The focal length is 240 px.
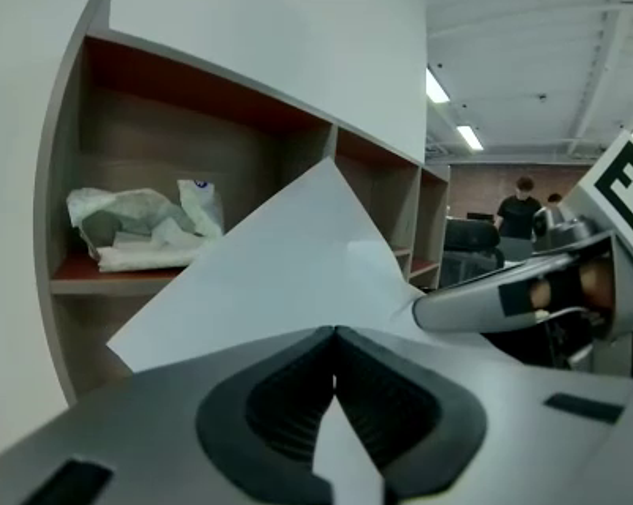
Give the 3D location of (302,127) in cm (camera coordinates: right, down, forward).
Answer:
(-2.4, -19.0, 32.9)

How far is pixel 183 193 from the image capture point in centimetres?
20.5

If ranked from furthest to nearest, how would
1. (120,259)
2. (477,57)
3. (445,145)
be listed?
(445,145)
(477,57)
(120,259)

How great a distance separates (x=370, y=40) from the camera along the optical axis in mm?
498

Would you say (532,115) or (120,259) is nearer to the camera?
(120,259)

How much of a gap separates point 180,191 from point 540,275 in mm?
278

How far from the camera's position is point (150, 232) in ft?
0.668

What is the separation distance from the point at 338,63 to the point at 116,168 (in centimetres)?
50.2

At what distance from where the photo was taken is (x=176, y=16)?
21.9 cm

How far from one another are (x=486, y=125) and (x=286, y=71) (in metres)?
4.446

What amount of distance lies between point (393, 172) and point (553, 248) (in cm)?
48.9

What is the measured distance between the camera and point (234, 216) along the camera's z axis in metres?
0.377

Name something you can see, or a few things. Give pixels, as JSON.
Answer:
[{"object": "sheet", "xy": [289, 275]}]

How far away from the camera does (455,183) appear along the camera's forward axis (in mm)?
4684

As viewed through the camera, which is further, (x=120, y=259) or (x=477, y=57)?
(x=477, y=57)

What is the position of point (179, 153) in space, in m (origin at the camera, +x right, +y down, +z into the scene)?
(-0.198, -0.134, 0.295)

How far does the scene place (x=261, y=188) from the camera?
1.302ft

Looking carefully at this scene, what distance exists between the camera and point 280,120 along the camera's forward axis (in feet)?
1.025
